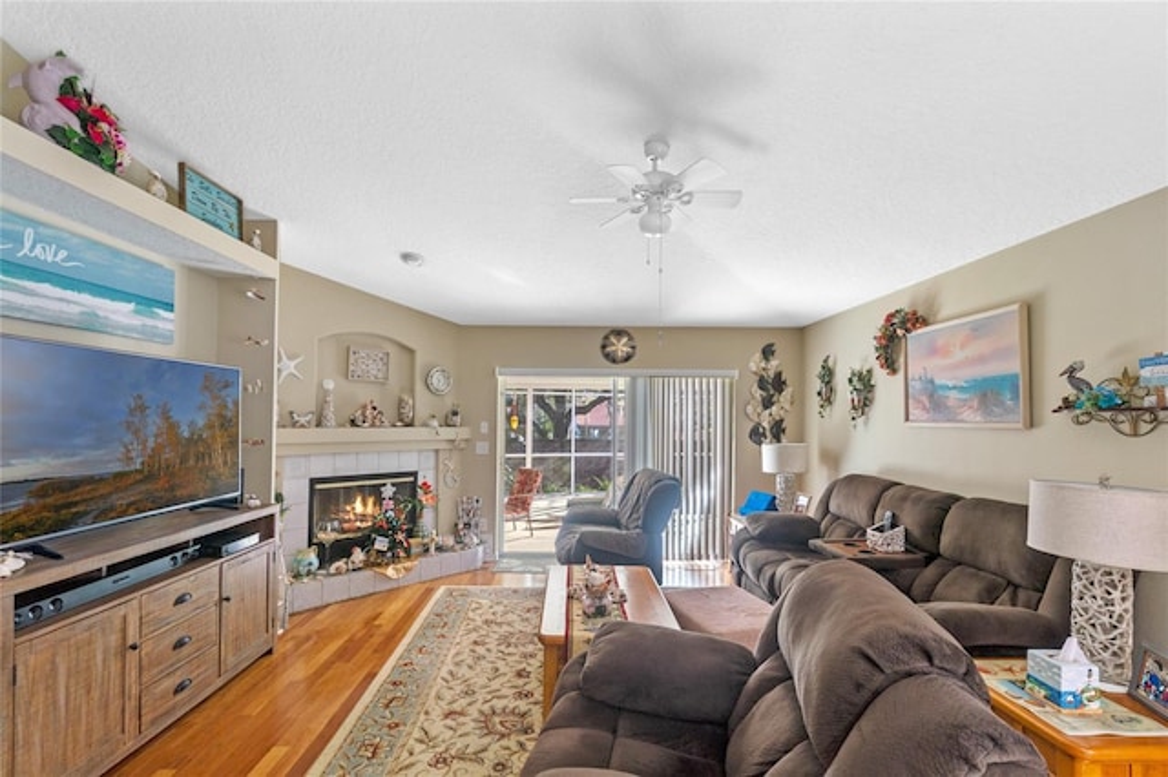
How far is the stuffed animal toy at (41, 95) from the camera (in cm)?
197.7
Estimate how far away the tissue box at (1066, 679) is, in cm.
166.5
